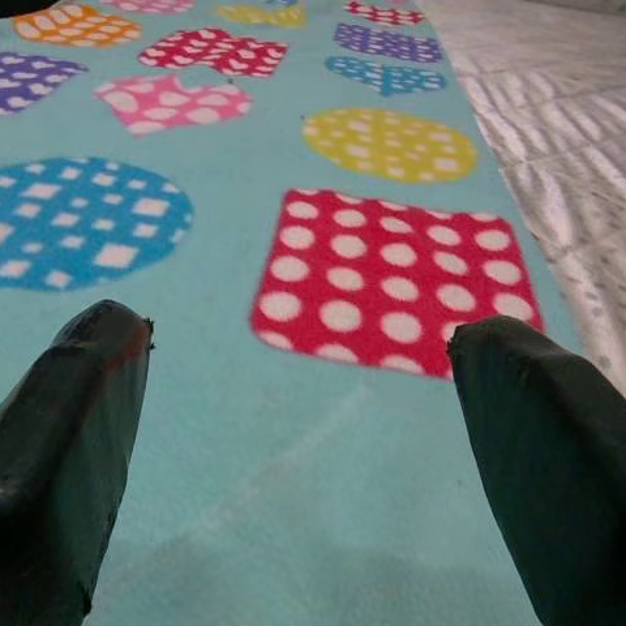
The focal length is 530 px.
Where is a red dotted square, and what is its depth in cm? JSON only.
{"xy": [372, 281], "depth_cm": 26.9}
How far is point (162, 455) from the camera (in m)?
0.177
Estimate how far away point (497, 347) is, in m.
0.085
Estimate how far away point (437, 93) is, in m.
0.521
